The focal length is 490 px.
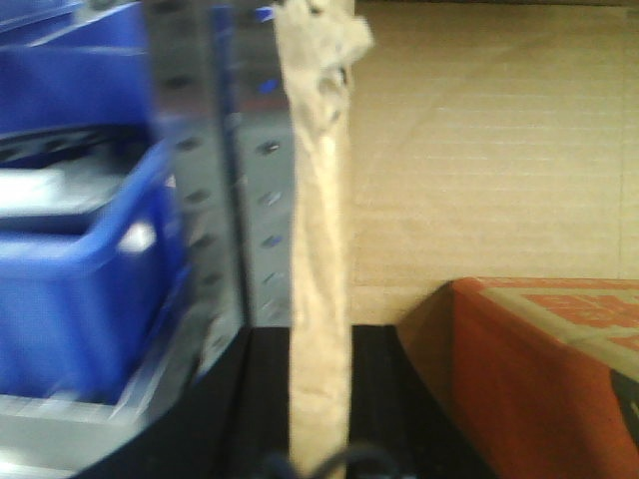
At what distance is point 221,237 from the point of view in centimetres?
38.0

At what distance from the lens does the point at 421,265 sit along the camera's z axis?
26.2 centimetres

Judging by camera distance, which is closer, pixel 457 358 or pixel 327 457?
pixel 327 457

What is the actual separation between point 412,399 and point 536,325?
0.402 feet

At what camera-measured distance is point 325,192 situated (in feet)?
0.229

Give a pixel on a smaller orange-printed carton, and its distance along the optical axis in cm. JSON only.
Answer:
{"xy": [540, 369], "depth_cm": 17.1}

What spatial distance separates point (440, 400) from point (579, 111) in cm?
16.6

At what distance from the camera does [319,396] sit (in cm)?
6.9

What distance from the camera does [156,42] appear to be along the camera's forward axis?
332 mm

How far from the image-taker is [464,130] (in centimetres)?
25.6

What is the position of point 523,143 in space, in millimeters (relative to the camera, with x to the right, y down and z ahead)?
(112, -38, 257)

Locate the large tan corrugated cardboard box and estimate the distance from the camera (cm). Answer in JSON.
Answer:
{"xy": [480, 150], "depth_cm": 25.8}

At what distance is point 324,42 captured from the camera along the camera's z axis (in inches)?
2.69

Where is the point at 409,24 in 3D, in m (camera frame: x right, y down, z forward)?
(0.051, -0.096, 0.248)

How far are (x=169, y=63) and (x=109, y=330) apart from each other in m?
0.224

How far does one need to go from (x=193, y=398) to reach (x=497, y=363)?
16.4 cm

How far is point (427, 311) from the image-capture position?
26.3 centimetres

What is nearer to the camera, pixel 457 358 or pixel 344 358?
pixel 344 358

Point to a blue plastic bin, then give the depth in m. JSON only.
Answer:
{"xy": [80, 288], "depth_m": 0.372}

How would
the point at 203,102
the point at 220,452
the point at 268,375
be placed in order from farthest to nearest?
the point at 203,102
the point at 268,375
the point at 220,452
